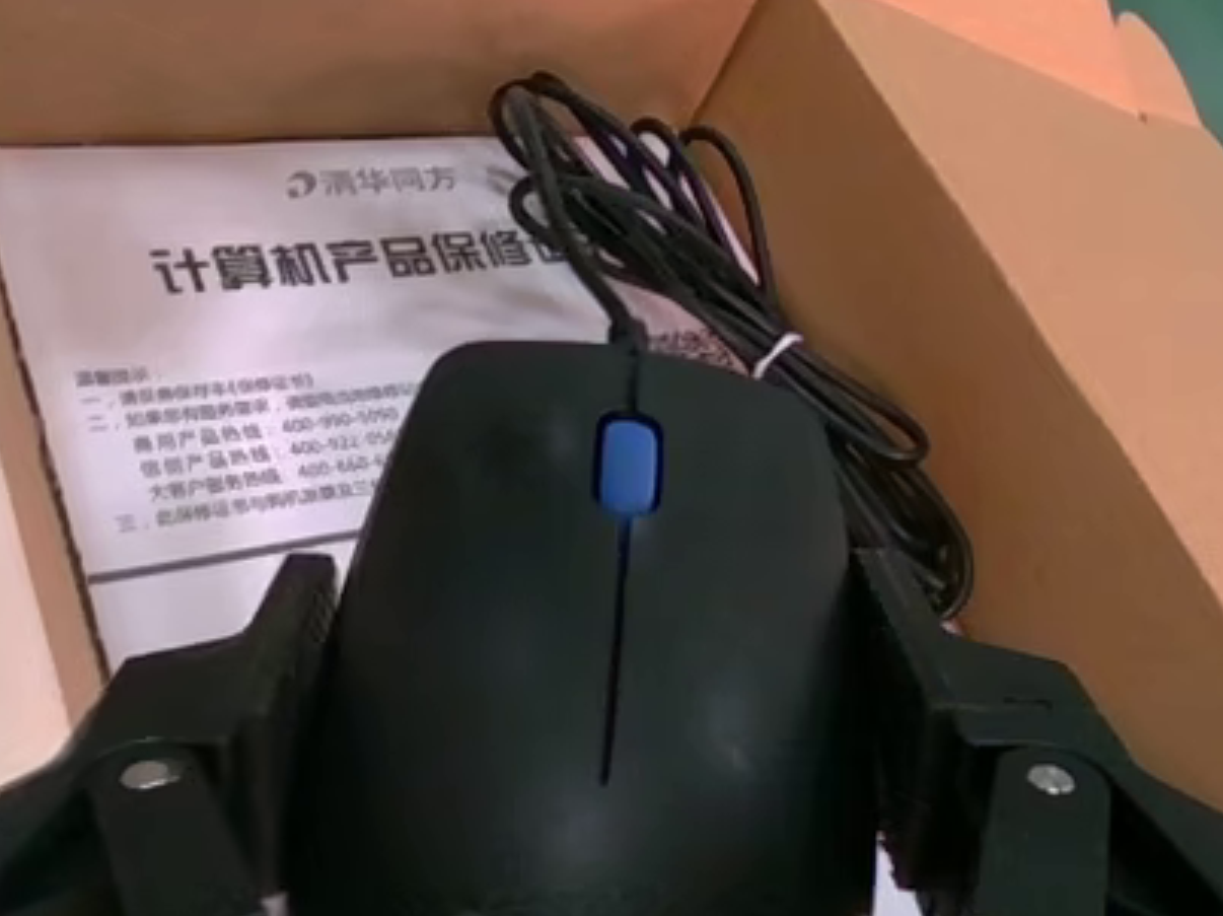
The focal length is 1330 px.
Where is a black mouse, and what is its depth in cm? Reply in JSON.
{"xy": [579, 804], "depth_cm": 12.1}
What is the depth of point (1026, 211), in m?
0.278
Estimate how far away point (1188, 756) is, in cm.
23.3
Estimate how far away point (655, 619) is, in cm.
13.2
